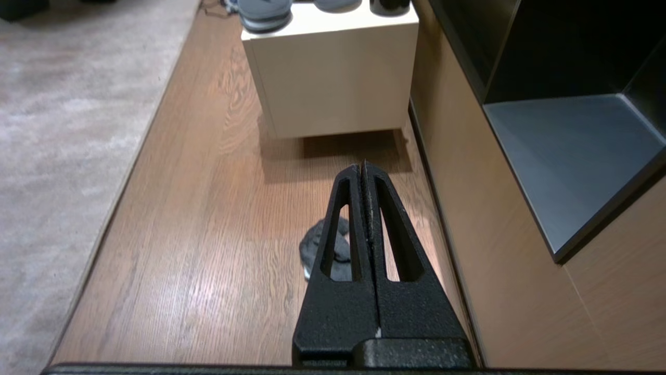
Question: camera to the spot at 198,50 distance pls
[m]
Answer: 1.460

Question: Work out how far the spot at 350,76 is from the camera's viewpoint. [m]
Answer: 0.789

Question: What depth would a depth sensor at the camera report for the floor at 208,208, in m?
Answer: 0.937

